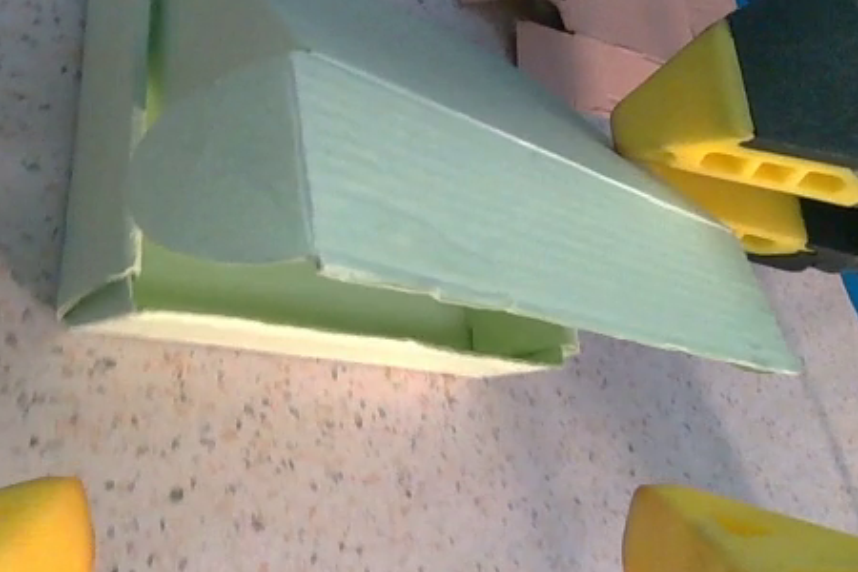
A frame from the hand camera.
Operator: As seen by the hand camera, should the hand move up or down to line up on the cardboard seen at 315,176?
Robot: up
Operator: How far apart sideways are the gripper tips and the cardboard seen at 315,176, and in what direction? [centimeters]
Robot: 0.6 to the left
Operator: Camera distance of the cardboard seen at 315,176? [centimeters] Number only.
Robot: 10.1
